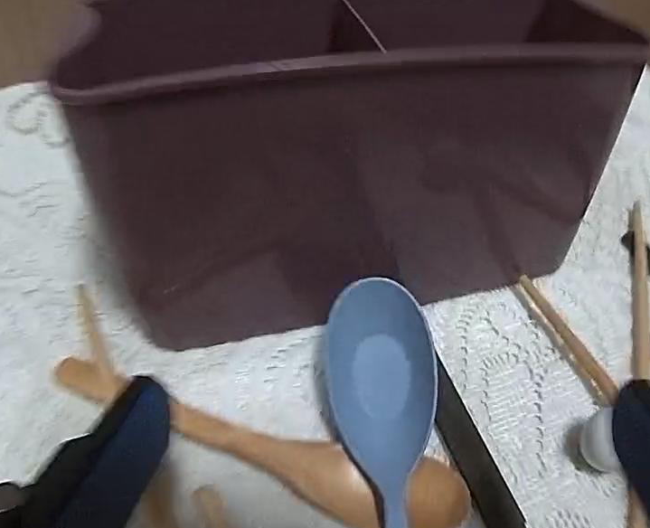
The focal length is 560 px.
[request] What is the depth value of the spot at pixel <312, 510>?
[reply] 15.6 cm.
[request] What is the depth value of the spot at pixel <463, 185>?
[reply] 16.4 cm.
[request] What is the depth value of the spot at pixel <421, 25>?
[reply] 19.6 cm.
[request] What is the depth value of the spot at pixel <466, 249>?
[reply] 18.7 cm.
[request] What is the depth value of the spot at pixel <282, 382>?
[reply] 18.4 cm.
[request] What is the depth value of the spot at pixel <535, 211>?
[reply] 18.2 cm.
